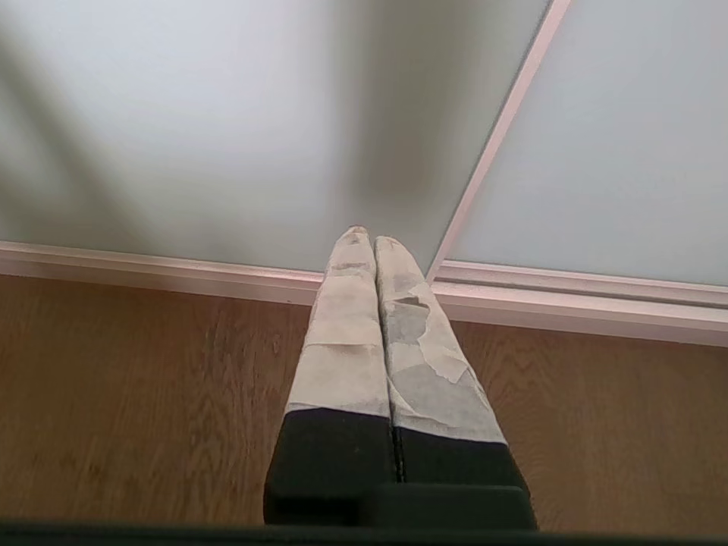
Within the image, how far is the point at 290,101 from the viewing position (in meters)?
0.38

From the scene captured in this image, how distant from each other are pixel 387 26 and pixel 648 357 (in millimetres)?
681

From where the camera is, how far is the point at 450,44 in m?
0.33

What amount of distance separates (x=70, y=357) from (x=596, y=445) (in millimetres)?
752

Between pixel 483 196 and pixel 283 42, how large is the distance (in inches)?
9.49

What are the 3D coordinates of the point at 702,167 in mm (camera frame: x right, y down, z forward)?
(287, -90, 436)

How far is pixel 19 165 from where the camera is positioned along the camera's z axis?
18.80 inches

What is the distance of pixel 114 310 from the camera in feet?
2.27

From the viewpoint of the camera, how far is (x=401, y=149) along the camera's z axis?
0.43 meters

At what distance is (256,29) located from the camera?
327 millimetres

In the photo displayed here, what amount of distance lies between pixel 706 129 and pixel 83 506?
763mm

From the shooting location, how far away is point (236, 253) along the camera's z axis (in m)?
0.63

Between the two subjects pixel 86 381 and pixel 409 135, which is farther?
pixel 86 381

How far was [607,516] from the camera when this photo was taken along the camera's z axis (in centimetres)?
66.5

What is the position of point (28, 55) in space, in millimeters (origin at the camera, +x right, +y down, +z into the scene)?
(-258, -168, 352)

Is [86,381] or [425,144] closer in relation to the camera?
[425,144]

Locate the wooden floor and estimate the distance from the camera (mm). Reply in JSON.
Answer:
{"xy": [26, 393], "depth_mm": 627}

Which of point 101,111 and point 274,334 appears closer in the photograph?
point 101,111
